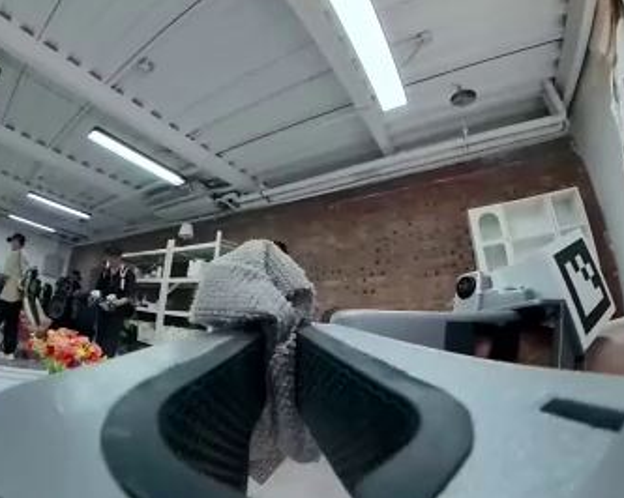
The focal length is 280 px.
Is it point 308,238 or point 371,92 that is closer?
point 371,92

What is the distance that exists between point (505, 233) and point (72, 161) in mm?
5375

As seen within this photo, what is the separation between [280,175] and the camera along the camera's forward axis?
150.58 inches

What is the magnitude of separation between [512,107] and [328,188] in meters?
2.22

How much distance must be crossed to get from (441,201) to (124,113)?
335.1cm

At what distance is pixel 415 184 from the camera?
120.18 inches

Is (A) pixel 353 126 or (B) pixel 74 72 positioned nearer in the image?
(B) pixel 74 72

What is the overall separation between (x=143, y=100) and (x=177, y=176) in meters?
0.99

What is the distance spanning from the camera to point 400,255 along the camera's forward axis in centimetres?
300.4

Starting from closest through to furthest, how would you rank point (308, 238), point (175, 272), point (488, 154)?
point (488, 154), point (308, 238), point (175, 272)

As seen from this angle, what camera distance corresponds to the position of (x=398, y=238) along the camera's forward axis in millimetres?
3039

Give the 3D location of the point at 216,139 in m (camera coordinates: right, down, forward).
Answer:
(-1.093, -1.241, 2.945)

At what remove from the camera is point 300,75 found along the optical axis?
2.08 m

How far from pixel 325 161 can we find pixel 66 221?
5538 mm

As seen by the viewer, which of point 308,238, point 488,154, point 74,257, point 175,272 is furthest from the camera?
point 74,257

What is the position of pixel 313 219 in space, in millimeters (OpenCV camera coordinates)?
(27, -361, 3559)

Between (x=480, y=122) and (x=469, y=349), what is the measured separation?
338.2 cm

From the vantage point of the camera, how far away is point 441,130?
9.270ft

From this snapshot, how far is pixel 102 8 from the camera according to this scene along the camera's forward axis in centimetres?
120.8

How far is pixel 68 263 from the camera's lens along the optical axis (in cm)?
519.6

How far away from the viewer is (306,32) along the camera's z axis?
1667 mm

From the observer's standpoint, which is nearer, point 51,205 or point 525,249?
point 525,249

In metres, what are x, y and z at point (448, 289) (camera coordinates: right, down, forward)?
(1.330, 0.422, 2.726)
